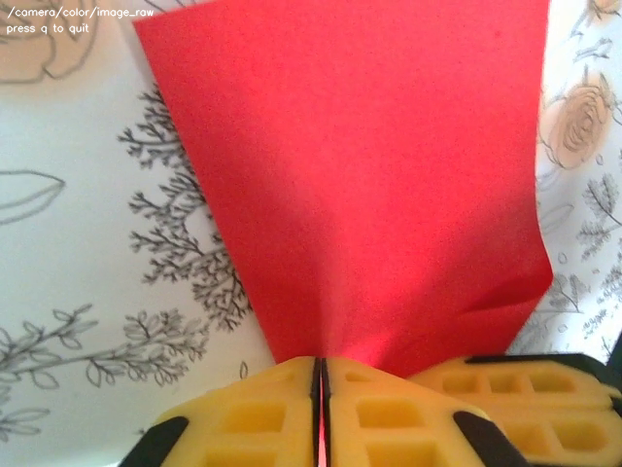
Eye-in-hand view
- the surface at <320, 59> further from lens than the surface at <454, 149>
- no
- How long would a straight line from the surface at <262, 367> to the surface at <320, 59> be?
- 0.070 meters
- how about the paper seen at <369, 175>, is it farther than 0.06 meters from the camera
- yes
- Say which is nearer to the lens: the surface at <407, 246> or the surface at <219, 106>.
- the surface at <219, 106>
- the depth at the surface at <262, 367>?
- 0.092 meters
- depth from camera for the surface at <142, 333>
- 0.075 meters
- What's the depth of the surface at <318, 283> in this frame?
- 0.088 meters
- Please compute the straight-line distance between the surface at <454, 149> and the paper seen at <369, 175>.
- 0.027 meters
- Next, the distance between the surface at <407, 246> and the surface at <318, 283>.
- 0.029 meters
